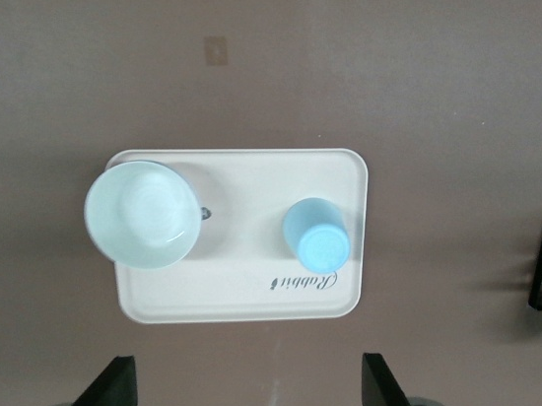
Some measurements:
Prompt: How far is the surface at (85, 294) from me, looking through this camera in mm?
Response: It's roughly 476mm from the lens.

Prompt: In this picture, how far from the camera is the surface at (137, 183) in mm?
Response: Roughly 427mm from the viewpoint.

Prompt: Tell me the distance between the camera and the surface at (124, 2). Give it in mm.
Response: That's 406mm.

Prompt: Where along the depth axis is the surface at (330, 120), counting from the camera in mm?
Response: About 447mm from the camera.

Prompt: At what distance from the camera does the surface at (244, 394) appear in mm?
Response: The depth is 523mm.

